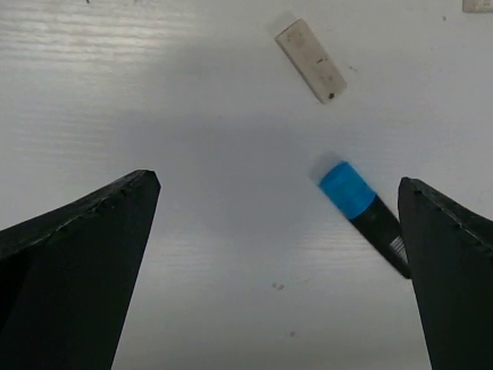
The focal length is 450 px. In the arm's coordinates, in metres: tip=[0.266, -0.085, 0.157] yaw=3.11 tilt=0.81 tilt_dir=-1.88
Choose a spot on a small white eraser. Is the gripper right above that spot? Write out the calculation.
Small white eraser: pixel (299, 43)
Going straight down, the gripper lands at: (223, 135)
Offset right in the picture ≈ 0.047 m
Offset up in the picture ≈ 0.059 m
Picture right, in the arm's axes = (cos(yaw), sin(yaw)) = (cos(3.11), sin(3.11)) = (-1.000, 0.032)
Picture up, in the arm's axes = (-sin(yaw), cos(yaw)) = (-0.032, -1.000)
Move = offset right * picture right + offset up * picture up = 0.047 * (-1.000, 0.032) + 0.059 * (-0.032, -1.000) = (-0.049, -0.057) m
Goal = tip + move = (0.266, -0.085) + (-0.049, -0.057) = (0.217, -0.142) m
Length of the move = sqrt((-0.049)^2 + (-0.057)^2) = 0.075 m
Lined up (within 0.02 m)? 0.075 >= 0.02, so no
